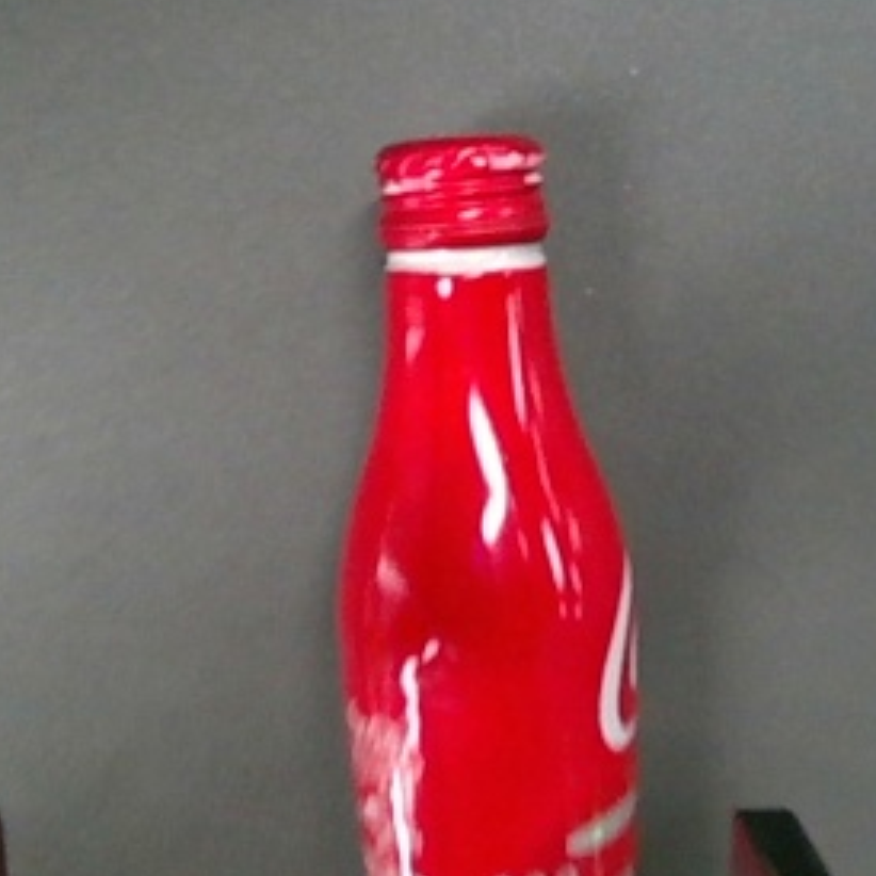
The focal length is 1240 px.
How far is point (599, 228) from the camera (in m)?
0.231
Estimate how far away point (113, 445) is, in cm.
23.9
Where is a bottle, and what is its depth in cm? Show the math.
Position in the image: (487, 570)
Opposite edges: (344, 661), (635, 653)
Size in the image = √((635 − 344)² + (661 − 653)²) = 291 px
Physical size ≈ 4.8 cm
Depth = focal length × physical size ÷ size in the image = 1240 × 4.8 ÷ 291 = 20.5 cm
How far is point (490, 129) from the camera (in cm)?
22.8
